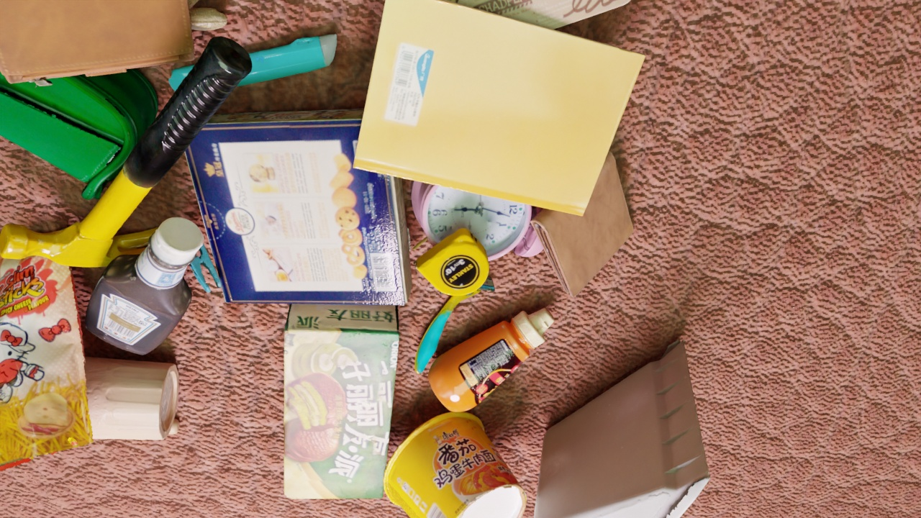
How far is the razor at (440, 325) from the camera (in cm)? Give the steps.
Opposite edges: (491, 278), (415, 365)
Physical size across the line of sight ≈ 12.5 cm
Size in pixels = √((491 - 415)² + (365 - 278)²) = 116 px
Focal length ≈ 660 px
Depth = focal length · physical size / size in pixels = 660 · 12.5 / 116 = 71.1 cm
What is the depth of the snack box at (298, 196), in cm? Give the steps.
Opposite edges: (198, 205), (403, 205)
Physical size across the line of sight ≈ 18.7 cm
Size in pixels = 403 - 198 = 205 px
Depth = focal length · physical size / size in pixels = 660 · 18.7 / 205 = 60.2 cm
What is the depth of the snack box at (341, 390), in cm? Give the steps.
Opposite edges: (338, 304), (336, 499)
Physical size across the line of sight ≈ 21.3 cm
Size in pixels = √((338 - 336)² + (499 - 304)²) = 195 px
Depth = focal length · physical size / size in pixels = 660 · 21.3 / 195 = 72.1 cm
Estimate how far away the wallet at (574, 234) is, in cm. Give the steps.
Opposite edges: (609, 152), (570, 295)
Physical size across the line of sight ≈ 14.2 cm
Size in pixels = √((609 - 570)² + (295 - 152)²) = 148 px
Depth = focal length · physical size / size in pixels = 660 · 14.2 / 148 = 63.3 cm
